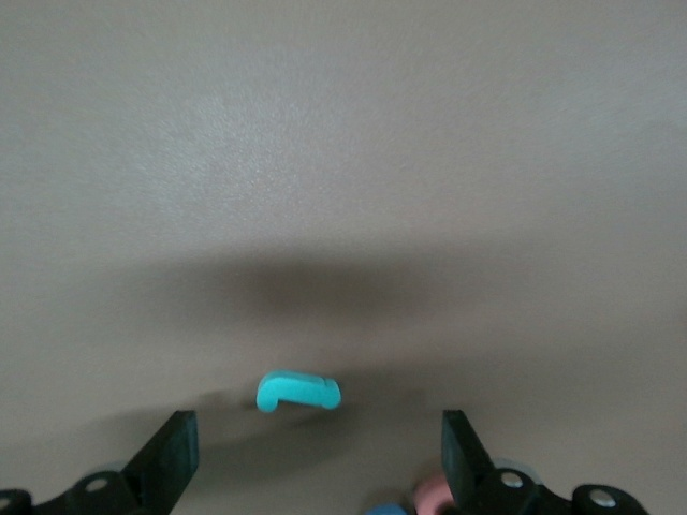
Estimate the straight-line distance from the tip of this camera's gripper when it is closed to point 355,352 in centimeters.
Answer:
3.0

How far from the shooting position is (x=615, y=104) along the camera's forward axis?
0.177 m

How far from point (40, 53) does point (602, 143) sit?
0.222 meters

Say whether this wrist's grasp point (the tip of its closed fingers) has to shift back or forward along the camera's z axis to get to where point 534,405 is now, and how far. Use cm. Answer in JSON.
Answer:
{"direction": "forward", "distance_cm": 2.1}

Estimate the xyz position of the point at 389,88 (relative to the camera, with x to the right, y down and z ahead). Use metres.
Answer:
(0.017, -0.068, 0.163)

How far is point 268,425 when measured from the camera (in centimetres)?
16.9

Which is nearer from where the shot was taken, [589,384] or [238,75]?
[238,75]

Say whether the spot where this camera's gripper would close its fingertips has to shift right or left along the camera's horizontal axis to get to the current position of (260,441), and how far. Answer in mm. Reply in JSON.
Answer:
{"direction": "left", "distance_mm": 25}

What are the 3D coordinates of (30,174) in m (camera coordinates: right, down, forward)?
(-0.114, -0.032, 0.148)

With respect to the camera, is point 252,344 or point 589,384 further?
point 589,384

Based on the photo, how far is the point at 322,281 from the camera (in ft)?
0.547

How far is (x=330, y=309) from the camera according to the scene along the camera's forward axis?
0.552 feet

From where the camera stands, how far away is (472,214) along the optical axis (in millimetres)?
173

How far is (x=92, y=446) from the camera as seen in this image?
0.526 feet

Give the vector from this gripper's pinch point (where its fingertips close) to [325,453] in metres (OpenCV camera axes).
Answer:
(0.002, 0.018, 0.010)

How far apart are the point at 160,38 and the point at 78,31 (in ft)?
0.090

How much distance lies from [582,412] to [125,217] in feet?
0.696

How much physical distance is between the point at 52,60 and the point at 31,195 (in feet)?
0.159

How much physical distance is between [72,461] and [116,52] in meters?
0.155

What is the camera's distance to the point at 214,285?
0.528ft

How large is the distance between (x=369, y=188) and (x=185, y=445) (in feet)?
0.375

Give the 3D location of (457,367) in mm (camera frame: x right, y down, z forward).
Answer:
(48, 45, 178)

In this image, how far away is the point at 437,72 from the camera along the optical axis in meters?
0.165

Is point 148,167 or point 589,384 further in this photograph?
point 589,384

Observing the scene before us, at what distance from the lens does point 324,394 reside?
0.538ft
